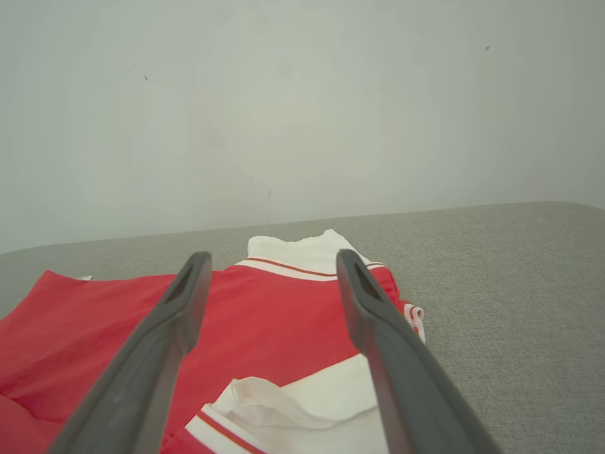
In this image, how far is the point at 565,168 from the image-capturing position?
558 mm

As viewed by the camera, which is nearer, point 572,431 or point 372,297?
point 372,297

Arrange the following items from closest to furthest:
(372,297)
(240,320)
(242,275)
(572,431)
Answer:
(372,297)
(572,431)
(240,320)
(242,275)

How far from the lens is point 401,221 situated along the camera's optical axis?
0.426 m

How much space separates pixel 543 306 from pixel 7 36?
911 mm

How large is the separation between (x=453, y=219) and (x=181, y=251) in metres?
0.366

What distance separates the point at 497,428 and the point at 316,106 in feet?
1.673

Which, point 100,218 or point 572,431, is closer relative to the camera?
point 572,431

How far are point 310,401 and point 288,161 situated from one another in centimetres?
47.2

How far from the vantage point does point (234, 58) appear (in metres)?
0.540

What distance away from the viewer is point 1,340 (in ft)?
0.922

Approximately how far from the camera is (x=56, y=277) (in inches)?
13.55

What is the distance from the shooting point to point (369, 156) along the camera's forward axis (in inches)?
22.92

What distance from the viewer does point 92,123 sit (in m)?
0.601

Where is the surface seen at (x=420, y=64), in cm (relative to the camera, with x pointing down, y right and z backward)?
(-25.8, 18.7, -52.1)

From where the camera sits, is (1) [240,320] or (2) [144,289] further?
(2) [144,289]

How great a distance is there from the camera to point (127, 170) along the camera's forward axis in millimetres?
632

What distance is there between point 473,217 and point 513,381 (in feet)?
0.859

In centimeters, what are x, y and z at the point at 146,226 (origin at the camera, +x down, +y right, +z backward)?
(-0.2, -34.8, -67.8)

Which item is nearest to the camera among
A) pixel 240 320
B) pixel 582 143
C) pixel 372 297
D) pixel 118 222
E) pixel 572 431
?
pixel 372 297

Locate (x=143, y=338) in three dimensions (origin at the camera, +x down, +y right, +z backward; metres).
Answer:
(0.027, -0.038, -0.071)

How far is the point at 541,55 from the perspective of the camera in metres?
0.501

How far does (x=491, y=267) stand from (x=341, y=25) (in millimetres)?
426
